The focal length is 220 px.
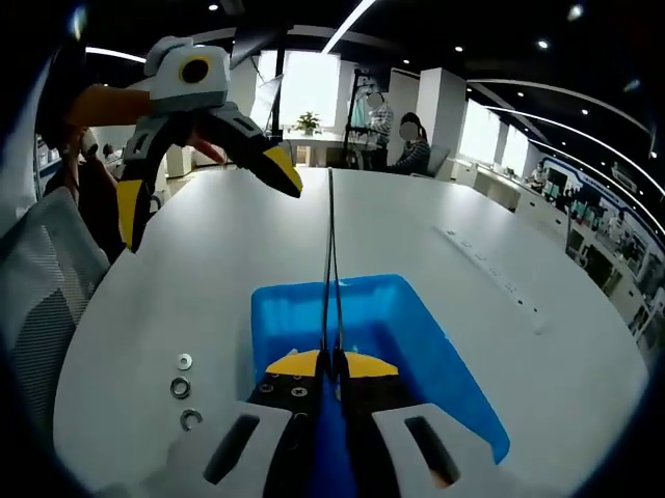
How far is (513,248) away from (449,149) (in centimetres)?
189.8

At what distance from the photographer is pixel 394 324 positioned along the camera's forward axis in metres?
0.18

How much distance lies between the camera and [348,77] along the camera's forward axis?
10.724 feet

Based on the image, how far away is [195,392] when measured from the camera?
115 mm

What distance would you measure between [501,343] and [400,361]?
0.432 feet

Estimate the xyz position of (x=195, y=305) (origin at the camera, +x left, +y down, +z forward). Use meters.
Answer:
(0.139, 0.052, 0.186)

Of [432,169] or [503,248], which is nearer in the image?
[503,248]

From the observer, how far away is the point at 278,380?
74 millimetres

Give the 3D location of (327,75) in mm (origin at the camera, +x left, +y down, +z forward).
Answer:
(119, -3414, 3168)

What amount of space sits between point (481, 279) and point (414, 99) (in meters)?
4.92

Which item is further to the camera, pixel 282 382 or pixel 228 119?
pixel 228 119

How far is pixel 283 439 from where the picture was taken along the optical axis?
0.04m

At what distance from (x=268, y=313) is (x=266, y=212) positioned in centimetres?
27.1

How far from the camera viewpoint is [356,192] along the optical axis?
0.53 metres

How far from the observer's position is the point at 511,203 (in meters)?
2.40

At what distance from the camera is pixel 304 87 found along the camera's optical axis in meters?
3.22

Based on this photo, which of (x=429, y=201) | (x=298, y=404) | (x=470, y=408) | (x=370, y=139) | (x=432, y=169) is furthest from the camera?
(x=370, y=139)
